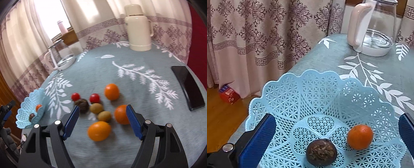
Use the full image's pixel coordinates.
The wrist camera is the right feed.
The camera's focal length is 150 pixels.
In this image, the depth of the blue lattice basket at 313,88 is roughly 27.5 centimeters.
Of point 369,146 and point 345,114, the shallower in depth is point 369,146.
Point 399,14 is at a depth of 52.5 centimeters.
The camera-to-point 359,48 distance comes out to 45.5 centimeters.
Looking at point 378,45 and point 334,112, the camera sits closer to point 334,112.
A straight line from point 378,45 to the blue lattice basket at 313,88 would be 30.3 centimeters long.
